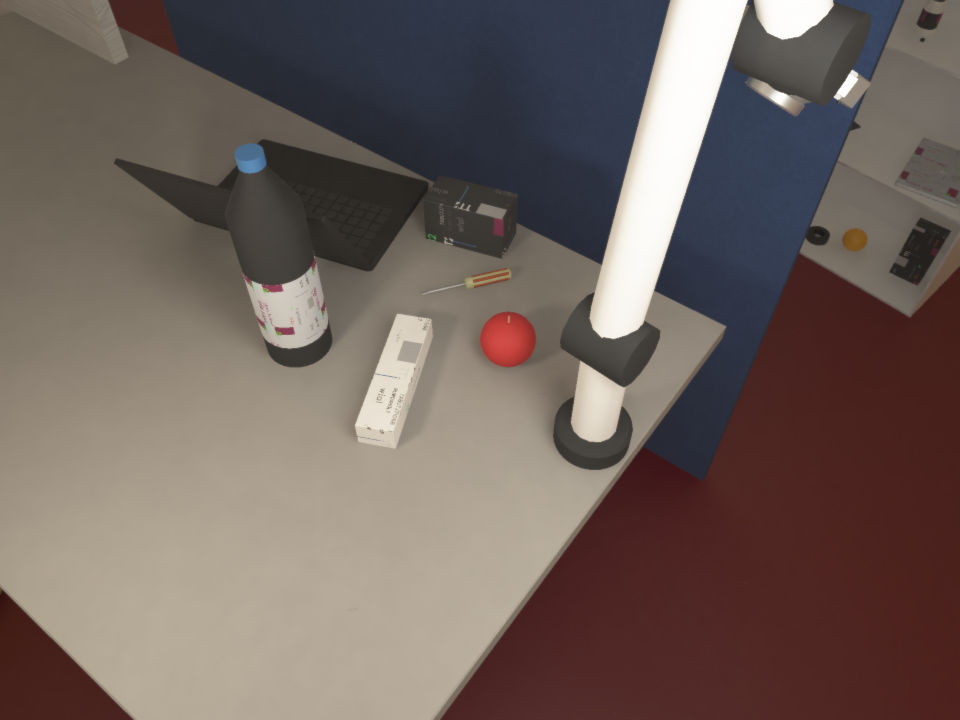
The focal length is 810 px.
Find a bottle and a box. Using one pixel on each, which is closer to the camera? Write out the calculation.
Bottle: pixel (277, 262), depth ≈ 92.6 cm
Box: pixel (470, 216), depth ≈ 115.9 cm
Comparison: 92.6 < 115.9
Answer: bottle
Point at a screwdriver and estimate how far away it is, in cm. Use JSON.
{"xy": [478, 280], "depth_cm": 115.1}
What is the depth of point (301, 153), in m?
1.341
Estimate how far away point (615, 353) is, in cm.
81.5
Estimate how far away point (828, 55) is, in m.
0.601
